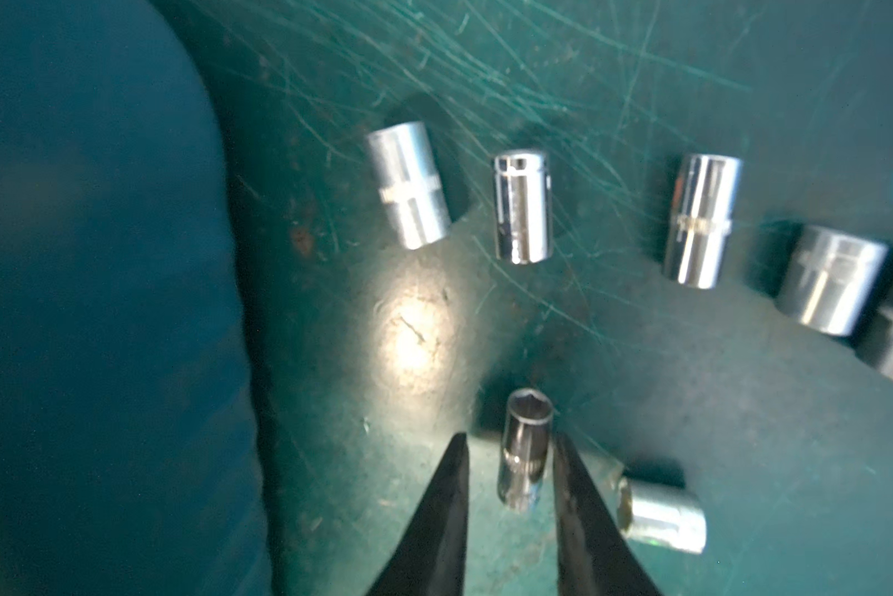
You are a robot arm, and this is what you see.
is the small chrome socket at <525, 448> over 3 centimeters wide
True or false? False
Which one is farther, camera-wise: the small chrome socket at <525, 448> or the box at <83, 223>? The small chrome socket
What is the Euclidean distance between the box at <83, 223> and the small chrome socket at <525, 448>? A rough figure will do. Around 4 inches
